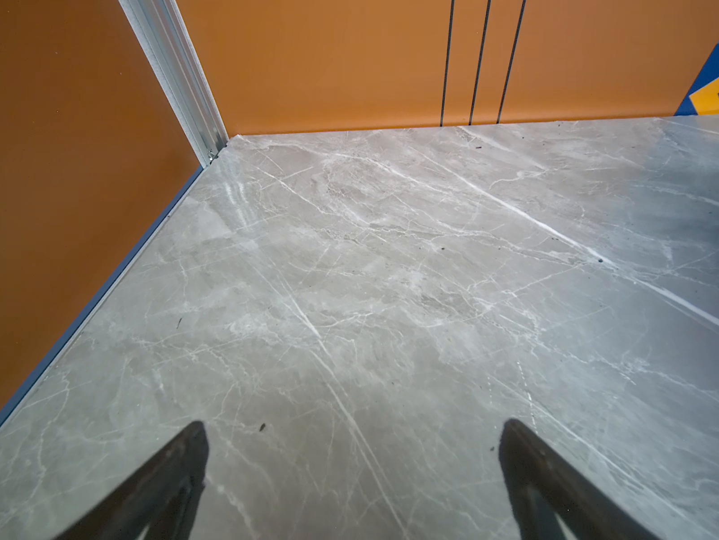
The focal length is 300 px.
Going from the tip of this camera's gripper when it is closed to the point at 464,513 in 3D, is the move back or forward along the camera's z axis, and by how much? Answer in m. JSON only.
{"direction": "forward", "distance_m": 0.048}

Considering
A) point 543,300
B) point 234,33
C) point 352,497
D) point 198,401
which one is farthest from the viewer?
point 234,33

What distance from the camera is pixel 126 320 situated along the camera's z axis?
23.5 centimetres

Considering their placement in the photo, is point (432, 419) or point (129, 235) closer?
point (432, 419)

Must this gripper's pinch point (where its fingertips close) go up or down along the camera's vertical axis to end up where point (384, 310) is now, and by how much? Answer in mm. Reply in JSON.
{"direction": "up", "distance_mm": 23}

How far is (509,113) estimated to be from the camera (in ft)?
1.291

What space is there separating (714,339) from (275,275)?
0.290m

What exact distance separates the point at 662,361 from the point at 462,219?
15.5cm

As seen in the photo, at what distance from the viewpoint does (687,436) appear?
0.497ft

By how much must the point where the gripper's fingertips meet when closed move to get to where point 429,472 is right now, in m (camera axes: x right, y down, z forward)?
(0.036, 0.046, 0.059)

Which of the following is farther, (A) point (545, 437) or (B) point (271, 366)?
(B) point (271, 366)

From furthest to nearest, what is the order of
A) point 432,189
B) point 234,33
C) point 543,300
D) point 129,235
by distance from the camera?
point 234,33 → point 129,235 → point 432,189 → point 543,300

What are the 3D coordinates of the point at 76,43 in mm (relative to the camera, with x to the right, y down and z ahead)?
(-269, -201, 282)

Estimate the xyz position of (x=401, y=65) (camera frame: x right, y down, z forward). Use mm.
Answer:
(52, -236, 370)

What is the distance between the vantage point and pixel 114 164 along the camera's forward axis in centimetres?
32.2

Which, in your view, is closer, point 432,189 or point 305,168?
point 432,189

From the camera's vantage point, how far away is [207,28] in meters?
0.370

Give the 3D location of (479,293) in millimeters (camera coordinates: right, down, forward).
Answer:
(86, 15, 217)

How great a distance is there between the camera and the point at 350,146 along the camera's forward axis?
0.373m

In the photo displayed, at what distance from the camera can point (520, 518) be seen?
3.43 inches

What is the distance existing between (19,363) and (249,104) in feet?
1.185

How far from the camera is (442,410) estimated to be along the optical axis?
0.562ft

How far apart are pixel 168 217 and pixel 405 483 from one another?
318 millimetres

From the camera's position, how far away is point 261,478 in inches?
6.26

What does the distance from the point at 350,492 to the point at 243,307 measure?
0.457ft

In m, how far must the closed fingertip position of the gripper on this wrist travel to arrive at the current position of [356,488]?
0.078

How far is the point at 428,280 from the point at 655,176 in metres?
0.245
